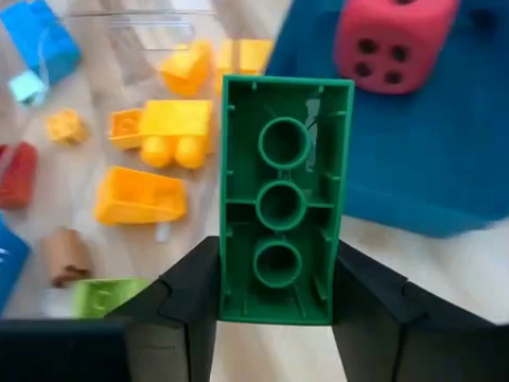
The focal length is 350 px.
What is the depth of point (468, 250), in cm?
26.1
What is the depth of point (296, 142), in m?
0.090
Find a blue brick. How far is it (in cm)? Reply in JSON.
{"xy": [29, 19], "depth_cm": 42.2}
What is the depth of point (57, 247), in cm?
28.1
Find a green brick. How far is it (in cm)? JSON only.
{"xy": [285, 142], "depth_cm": 9.0}
